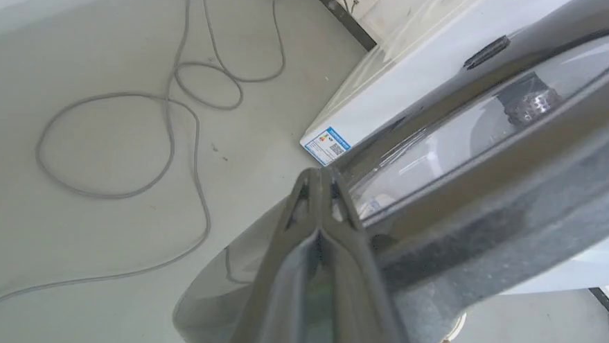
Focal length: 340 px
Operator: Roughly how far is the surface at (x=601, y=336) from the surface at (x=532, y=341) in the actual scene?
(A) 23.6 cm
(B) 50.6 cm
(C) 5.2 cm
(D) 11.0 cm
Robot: (B)
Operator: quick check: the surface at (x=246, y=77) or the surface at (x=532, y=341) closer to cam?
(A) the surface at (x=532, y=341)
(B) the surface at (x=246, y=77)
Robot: (B)
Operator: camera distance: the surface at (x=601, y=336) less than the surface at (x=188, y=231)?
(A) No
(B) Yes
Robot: (A)
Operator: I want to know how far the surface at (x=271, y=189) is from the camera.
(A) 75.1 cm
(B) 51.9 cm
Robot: (A)
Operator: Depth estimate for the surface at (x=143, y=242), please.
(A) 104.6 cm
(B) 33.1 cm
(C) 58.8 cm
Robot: (C)
